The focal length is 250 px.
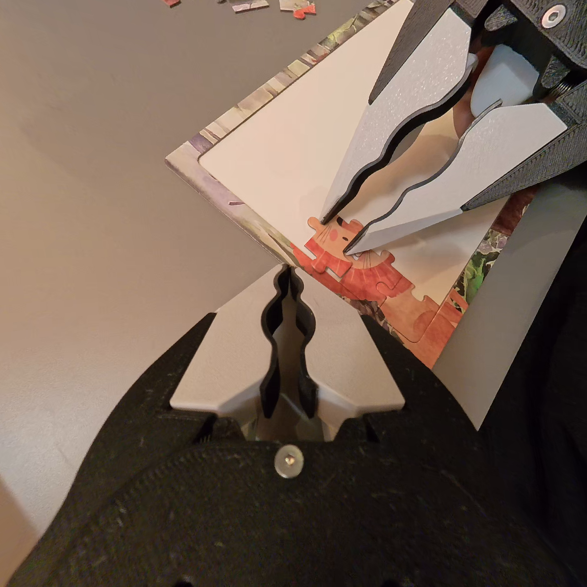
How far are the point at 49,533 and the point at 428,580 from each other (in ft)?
0.213

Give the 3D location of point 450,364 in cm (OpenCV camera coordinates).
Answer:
(10.1, 4.6, 15.9)

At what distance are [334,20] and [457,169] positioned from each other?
0.214 m

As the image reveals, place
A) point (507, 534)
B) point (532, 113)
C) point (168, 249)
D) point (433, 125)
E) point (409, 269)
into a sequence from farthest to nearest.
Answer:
point (433, 125)
point (409, 269)
point (168, 249)
point (532, 113)
point (507, 534)

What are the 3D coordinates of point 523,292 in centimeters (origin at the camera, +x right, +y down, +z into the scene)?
(16.8, -0.1, 18.0)

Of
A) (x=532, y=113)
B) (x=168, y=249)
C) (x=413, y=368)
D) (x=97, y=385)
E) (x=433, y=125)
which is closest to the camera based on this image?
(x=413, y=368)

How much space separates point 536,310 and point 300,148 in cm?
20.8

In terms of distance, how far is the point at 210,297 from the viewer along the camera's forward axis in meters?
0.147

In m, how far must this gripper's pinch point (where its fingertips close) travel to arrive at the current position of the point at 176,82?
0.164

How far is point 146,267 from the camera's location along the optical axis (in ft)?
0.476

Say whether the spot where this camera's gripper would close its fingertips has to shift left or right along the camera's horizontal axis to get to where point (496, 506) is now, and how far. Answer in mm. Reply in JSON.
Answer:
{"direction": "right", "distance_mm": 39}

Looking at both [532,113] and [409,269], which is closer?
[532,113]

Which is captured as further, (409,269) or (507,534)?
(409,269)

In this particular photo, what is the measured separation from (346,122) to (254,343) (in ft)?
0.634

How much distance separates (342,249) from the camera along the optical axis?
167 millimetres

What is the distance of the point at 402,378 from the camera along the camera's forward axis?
2.83 inches

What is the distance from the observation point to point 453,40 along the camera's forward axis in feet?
0.333

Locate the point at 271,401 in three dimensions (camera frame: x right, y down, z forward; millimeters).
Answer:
(-6, 32, 72)

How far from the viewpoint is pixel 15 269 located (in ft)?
0.441

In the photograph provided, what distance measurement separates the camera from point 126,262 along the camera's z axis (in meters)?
0.144

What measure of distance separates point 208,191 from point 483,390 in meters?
0.220

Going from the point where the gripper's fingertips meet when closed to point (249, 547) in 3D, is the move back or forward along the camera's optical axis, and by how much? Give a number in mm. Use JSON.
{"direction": "back", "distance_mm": 113}

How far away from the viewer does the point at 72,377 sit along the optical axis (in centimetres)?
12.7

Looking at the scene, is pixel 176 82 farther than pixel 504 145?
Yes

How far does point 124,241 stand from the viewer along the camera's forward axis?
0.147 m

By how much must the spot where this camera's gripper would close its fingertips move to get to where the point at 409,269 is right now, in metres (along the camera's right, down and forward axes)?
(0.081, -0.002, 0.018)

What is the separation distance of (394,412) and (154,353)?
0.410 feet
